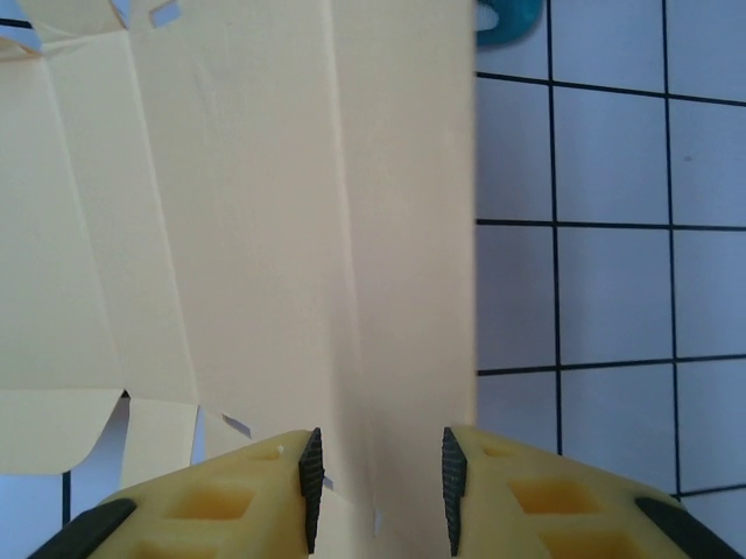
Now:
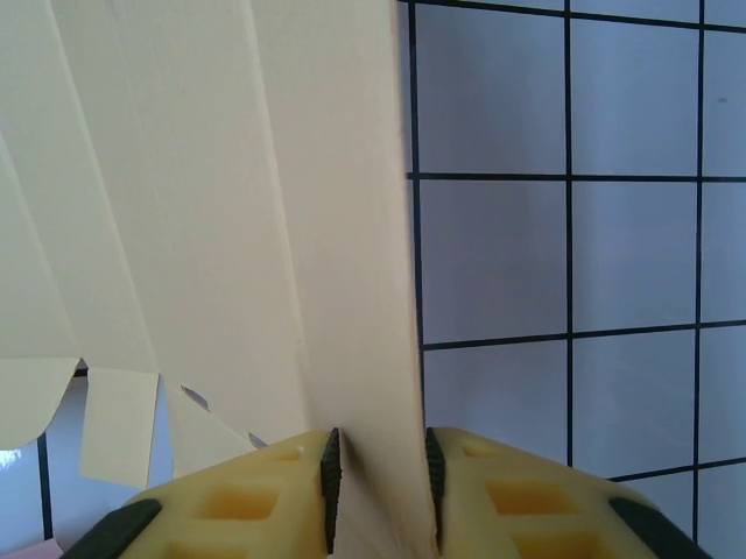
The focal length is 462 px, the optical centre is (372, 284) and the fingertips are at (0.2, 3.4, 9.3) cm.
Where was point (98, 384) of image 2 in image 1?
[139, 416]
